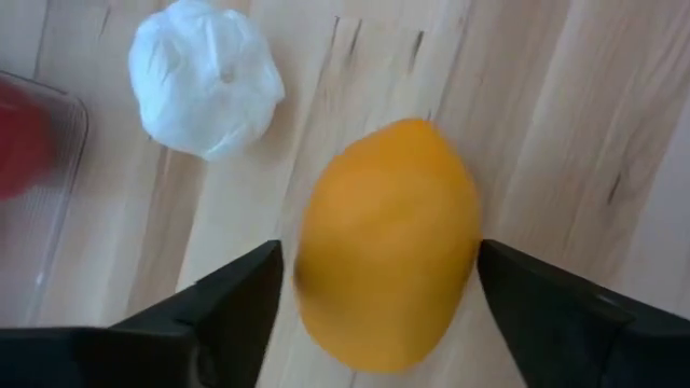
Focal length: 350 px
What left-right and up-down translation of the end effector aligns it with the orange-yellow round fruit at [389, 248], leaving depth alone?
0.1 cm to the right, then 1.1 cm up
From the fingertips, how would one move along the gripper's axes to arrive at the white garlic bulb at [205, 74]?
6.0 cm to the left, then 5.4 cm up, then 3.0 cm forward
Compute the depth of the orange-yellow round fruit at [389, 248] in camera coordinates.
9.2 cm
